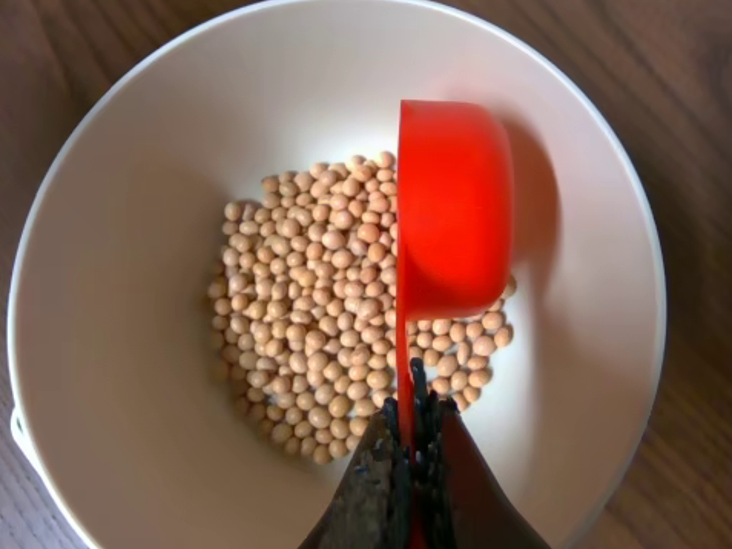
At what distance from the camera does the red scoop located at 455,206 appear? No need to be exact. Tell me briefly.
The estimated depth of the red scoop located at 455,206 from the camera is 0.11m.
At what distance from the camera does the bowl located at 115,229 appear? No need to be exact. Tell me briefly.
The estimated depth of the bowl located at 115,229 from the camera is 0.16m.
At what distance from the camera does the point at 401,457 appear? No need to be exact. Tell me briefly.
The estimated depth of the point at 401,457 from the camera is 0.08m.
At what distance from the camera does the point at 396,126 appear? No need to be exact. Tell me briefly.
The estimated depth of the point at 396,126 from the camera is 0.18m.
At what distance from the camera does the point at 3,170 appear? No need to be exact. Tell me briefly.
The estimated depth of the point at 3,170 from the camera is 0.26m.
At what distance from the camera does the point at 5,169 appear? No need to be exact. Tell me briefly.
The estimated depth of the point at 5,169 from the camera is 0.26m.
